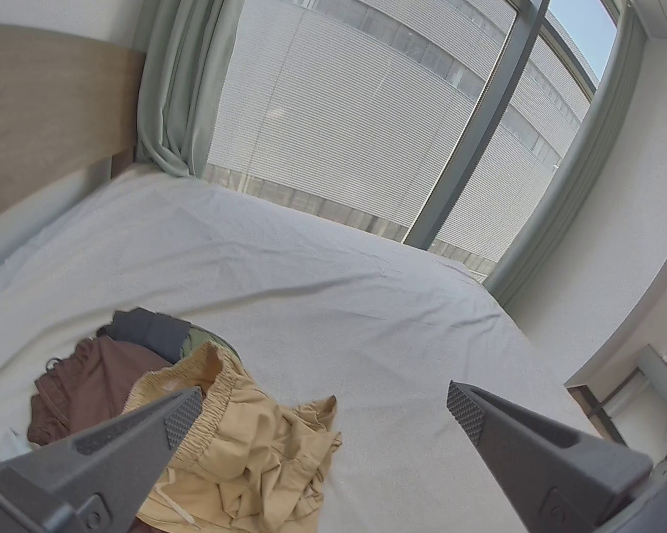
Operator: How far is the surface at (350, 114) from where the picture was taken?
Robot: Roughly 1.185m
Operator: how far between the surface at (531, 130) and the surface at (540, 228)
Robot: Roughly 0.665m
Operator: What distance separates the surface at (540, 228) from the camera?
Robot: Roughly 1.561m
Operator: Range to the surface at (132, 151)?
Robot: Roughly 0.870m
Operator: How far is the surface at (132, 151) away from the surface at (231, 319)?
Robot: Roughly 0.923m
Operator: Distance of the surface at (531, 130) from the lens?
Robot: Roughly 1.303m
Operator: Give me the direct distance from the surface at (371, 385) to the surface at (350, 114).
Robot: Roughly 1.193m
